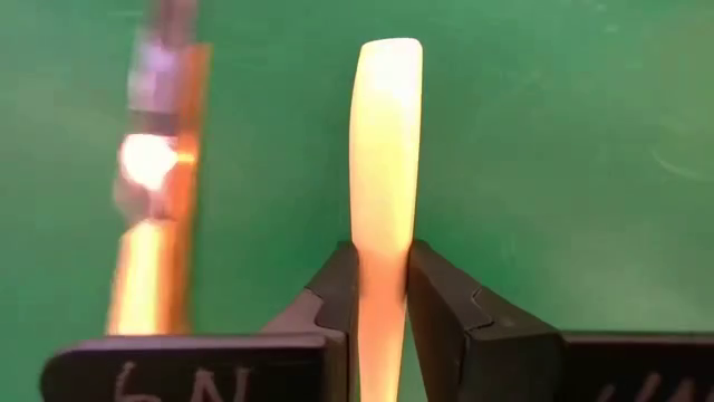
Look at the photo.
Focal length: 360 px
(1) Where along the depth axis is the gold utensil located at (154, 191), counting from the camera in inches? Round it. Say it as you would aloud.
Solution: Five inches.
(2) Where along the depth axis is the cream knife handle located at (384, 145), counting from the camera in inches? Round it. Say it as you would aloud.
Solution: Four inches.
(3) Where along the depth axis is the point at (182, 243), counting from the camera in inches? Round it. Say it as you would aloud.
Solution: Five inches.
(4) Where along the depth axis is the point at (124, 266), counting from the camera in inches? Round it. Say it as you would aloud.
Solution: Five inches.
